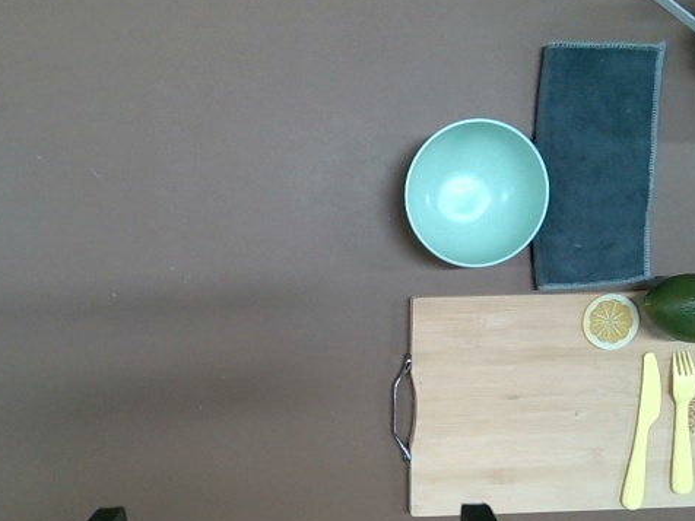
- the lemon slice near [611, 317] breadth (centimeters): 5.8
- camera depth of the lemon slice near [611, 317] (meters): 0.573
